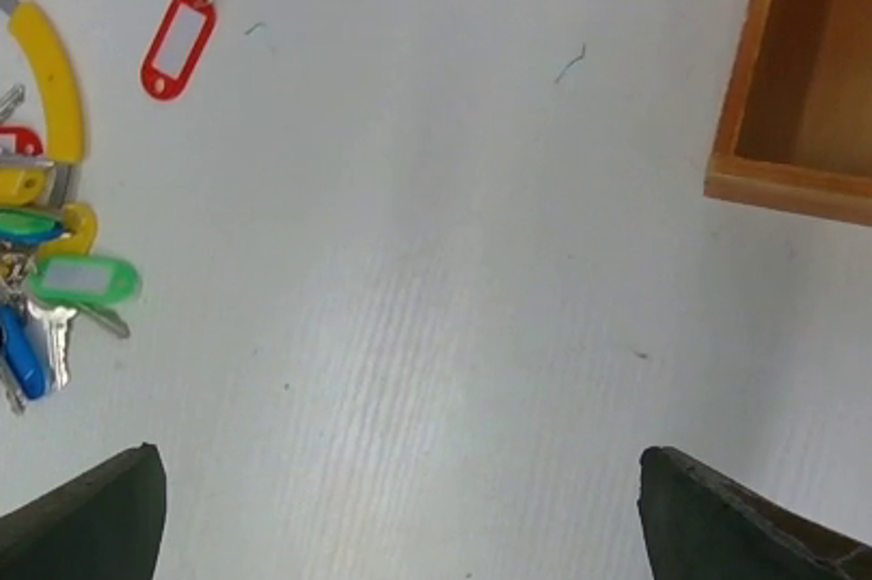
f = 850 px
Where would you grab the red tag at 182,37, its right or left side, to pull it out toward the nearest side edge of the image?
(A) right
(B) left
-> B
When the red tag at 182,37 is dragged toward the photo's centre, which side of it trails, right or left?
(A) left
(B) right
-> A
